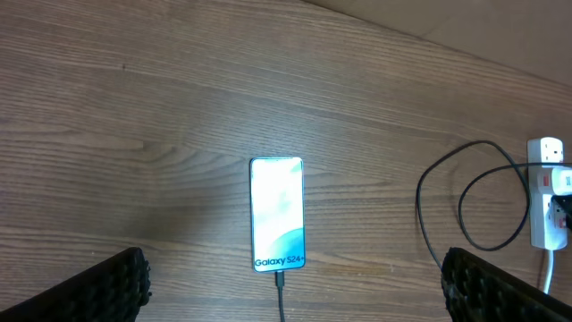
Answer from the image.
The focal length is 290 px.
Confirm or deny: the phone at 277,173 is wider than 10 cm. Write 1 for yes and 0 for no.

0

